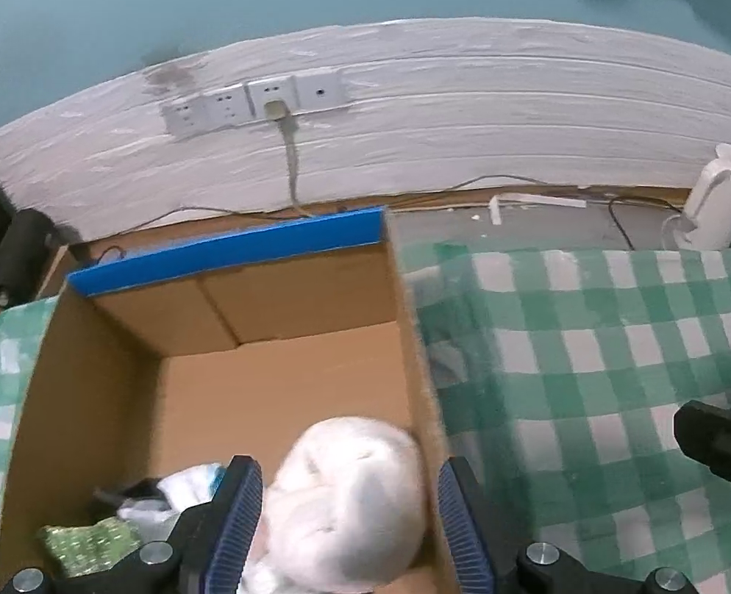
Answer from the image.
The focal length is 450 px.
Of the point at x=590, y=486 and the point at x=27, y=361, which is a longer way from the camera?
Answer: the point at x=27, y=361
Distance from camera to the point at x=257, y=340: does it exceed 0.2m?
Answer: yes
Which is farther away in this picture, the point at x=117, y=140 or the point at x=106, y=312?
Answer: the point at x=117, y=140
